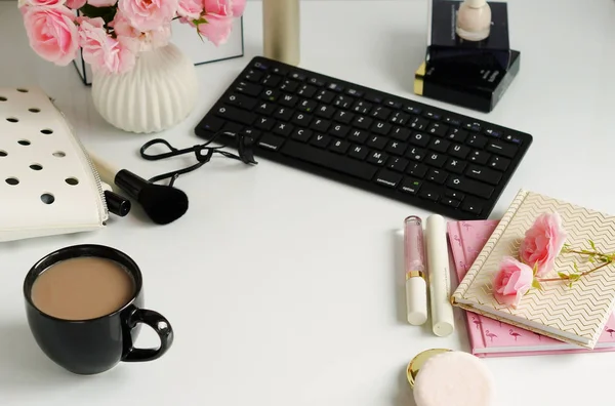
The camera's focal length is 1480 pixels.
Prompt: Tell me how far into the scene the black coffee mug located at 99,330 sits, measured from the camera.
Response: ~110 cm.

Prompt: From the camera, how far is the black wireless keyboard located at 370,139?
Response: ~135 cm.

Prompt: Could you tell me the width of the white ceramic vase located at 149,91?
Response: ~10 cm.

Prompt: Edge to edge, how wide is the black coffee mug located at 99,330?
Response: ~10 cm.

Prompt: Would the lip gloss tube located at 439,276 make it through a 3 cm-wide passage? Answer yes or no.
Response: Yes.

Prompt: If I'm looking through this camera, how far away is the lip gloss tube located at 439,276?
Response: ~121 cm.

